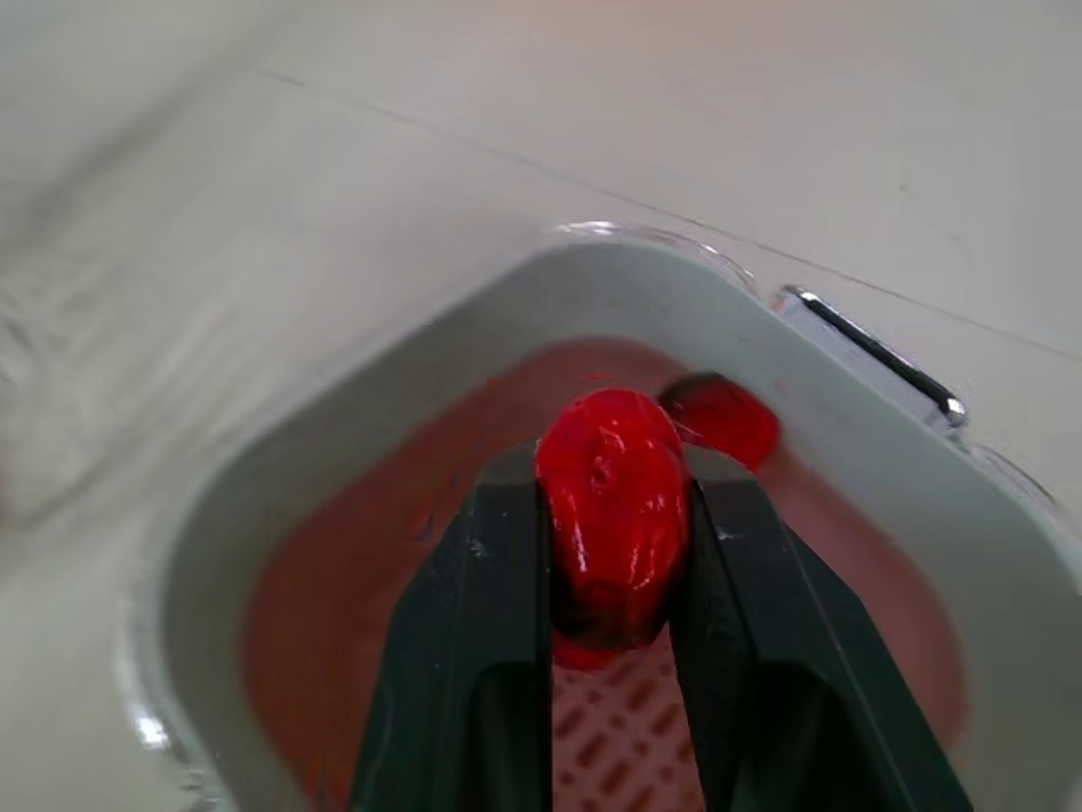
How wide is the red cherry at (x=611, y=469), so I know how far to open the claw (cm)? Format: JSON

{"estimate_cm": 1.5}

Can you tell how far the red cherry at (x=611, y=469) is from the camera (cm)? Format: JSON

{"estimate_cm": 7.5}

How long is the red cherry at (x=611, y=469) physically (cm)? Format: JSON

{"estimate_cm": 3.1}

